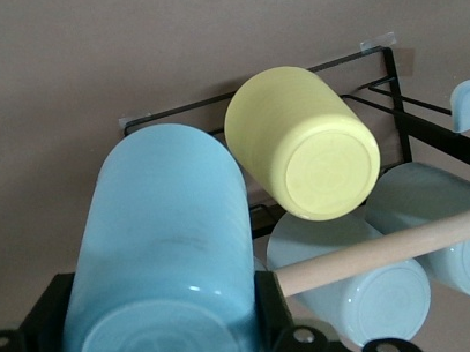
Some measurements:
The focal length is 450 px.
<question>What's the yellow cup's width? Not visible? Then just say n/a.</question>
<answer>0.061 m.</answer>
<question>Give the pixel coordinates of a light blue cup. Not visible? Then just say n/a.</question>
<answer>[163, 285]</answer>
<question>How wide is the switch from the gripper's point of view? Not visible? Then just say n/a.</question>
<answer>n/a</answer>
